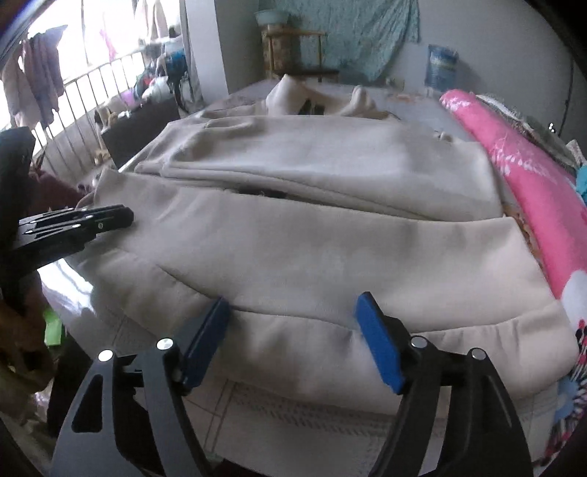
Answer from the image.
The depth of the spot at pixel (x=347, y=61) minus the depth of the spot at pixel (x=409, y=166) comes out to 1190 millimetres.
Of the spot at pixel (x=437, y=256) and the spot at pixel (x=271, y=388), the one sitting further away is the spot at pixel (x=437, y=256).
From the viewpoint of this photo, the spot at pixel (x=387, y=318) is 88 millimetres away.
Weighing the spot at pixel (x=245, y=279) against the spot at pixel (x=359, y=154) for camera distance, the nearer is the spot at pixel (x=245, y=279).
